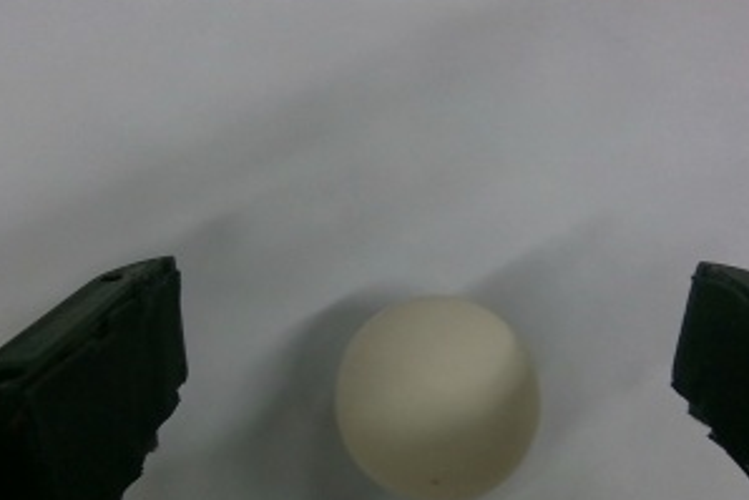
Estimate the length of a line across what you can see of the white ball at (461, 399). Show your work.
Real size ≈ 3.7 cm
Endpoints: (338, 399), (539, 399)
Size in the image = 539 − 338 = 201 px
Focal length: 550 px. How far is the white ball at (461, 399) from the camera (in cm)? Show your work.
Distance from the camera = focal length × real size / size in the image = 550 × 3.7 / 201 = 10.1 cm
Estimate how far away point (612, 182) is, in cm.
14.4
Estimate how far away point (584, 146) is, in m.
0.146
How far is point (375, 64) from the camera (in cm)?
14.7
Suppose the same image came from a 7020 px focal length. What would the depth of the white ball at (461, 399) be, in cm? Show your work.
Distance from the camera = focal length × real size / size in the image = 7020 × 3.7 / 201 = 129.2 cm
